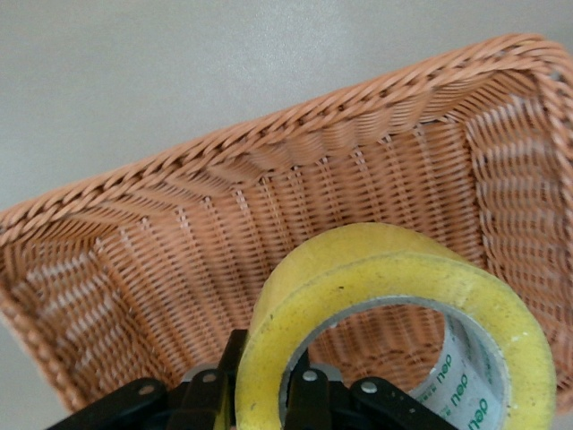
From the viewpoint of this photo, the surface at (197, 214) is 24.9 centimeters away.
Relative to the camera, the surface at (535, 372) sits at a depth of 11.9 centimeters.
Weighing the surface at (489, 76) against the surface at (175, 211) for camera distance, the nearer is the surface at (489, 76).
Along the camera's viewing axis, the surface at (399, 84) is 16.8 centimeters out.
